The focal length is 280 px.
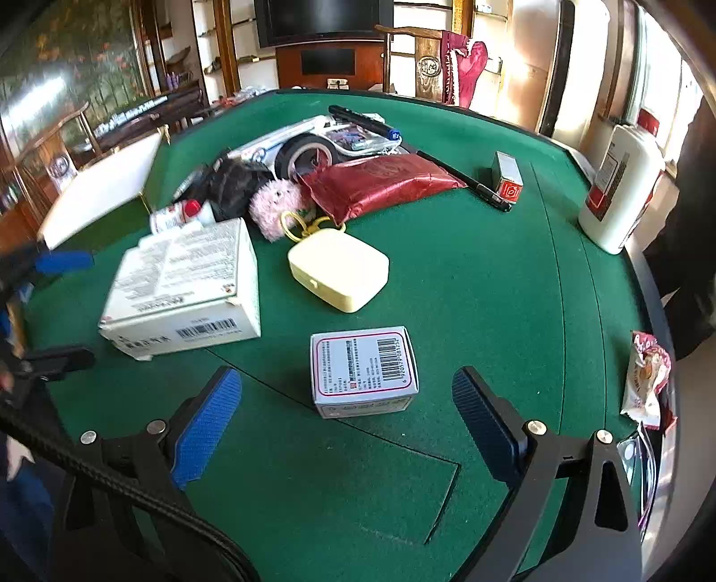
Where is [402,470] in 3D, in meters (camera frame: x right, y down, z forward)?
(0.027, 0.082, 0.108)

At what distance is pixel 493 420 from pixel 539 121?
2.002 meters

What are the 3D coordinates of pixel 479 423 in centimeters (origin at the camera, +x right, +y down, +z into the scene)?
(4.8, 4.5, 8.2)

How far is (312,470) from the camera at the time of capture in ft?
0.351

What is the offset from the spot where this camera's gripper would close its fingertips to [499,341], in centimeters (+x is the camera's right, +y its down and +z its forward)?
(9.0, -0.9, 1.3)

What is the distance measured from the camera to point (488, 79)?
4.115 ft

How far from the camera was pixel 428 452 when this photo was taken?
113 mm

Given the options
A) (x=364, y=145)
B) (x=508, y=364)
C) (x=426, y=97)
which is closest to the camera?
(x=508, y=364)

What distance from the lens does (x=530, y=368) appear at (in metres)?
0.131

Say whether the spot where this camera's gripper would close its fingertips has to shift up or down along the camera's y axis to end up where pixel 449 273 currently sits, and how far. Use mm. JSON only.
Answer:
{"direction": "up", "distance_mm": 51}

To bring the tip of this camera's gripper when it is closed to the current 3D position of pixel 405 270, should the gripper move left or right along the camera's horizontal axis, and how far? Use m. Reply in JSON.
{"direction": "right", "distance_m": 0.039}

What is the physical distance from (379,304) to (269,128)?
1.213ft

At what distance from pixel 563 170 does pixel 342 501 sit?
529mm

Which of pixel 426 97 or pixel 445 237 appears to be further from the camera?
pixel 426 97

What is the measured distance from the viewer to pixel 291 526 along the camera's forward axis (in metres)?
0.090

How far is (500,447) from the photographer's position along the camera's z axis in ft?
0.211

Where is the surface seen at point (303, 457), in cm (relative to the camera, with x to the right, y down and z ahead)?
(-1.9, 7.5, 11.1)

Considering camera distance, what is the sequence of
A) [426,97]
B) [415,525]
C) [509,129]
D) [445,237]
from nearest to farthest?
1. [415,525]
2. [445,237]
3. [509,129]
4. [426,97]

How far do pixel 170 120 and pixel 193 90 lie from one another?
0.268m

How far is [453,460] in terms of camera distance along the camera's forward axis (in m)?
0.109

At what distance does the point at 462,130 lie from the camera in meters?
0.378

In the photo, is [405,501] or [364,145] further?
[364,145]

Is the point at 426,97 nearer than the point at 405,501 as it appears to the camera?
No

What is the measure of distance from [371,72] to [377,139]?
7.003ft

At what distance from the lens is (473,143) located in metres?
0.342

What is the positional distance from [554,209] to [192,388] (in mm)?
372

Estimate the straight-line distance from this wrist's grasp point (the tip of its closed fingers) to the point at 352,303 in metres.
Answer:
0.040
